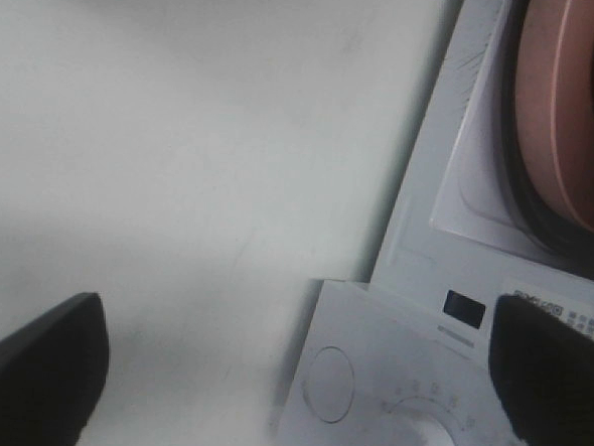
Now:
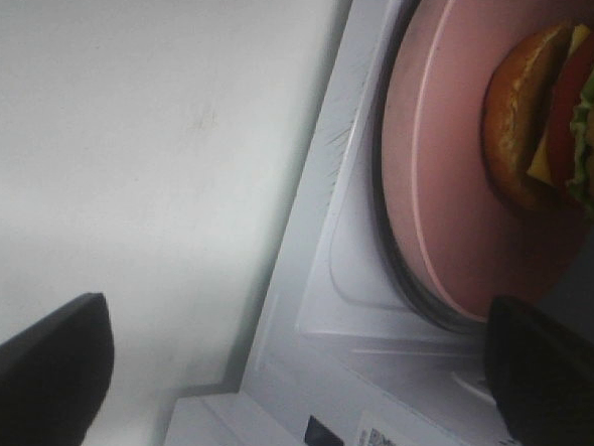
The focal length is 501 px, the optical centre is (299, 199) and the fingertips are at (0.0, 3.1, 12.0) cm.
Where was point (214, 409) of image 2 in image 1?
[355, 290]
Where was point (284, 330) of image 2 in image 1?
[417, 226]
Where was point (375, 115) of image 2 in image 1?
[507, 42]
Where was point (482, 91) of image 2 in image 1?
out of view
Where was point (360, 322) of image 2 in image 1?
[481, 229]
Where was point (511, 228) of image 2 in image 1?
out of view
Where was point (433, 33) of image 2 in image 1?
out of view
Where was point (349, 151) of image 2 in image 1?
[483, 71]
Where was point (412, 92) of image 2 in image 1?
[557, 8]
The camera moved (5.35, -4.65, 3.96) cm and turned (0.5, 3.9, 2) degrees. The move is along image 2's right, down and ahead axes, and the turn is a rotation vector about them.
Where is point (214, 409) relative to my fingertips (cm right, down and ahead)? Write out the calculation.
Same point in image 1: (355, 290)
Lens distortion: small
With the camera's turn undone = (355, 290) rotated by (-0.5, -3.9, -2) degrees = (324, 293)
Shift in y = 293 - 409 = -116 px
Pixels from centre = 293 - 199 = 94 px
Depth = (focal length * move down - pixels from centre * move ahead) / shift = (501 * (-4.65) - 94 * 3.96) / (-116) = (-2329.65 - 372.24) / (-116) = -2701.89 / (-116) = 23.3 cm
Right of the camera = (x - centre x) * depth / focal length = (214 - 299) * 23.3 / 501 = -4.0 cm
Down from the camera = (y - centre y) * depth / focal length = (409 - 199) * 23.3 / 501 = 9.8 cm
Offset = (right, down, depth) - fingertips = (-4.0, 9.8, 23.3) - (0.0, 3.1, 12.0) = (-4.0, 6.7, 11.3) cm
Between the fingers? no
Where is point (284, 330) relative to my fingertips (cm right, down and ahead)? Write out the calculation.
Same point in image 1: (417, 226)
Lens distortion: small
With the camera's turn undone = (417, 226) rotated by (-0.5, -3.9, -2) degrees = (383, 226)
Shift in y = 226 - 330 = -104 px
Pixels from centre = 226 - 199 = 27 px
Depth = (focal length * move down - pixels from centre * move ahead) / shift = (501 * (-4.65) - 27 * 3.96) / (-104) = (-2329.65 - 106.92) / (-104) = -2436.57 / (-104) = 23.4 cm
Right of the camera = (x - centre x) * depth / focal length = (284 - 299) * 23.4 / 501 = -0.7 cm
Down from the camera = (y - centre y) * depth / focal length = (330 - 199) * 23.4 / 501 = 6.1 cm
Offset = (right, down, depth) - fingertips = (-0.7, 6.1, 23.4) - (0.0, 3.1, 12.0) = (-0.7, 3.0, 11.4) cm
Between the fingers? no
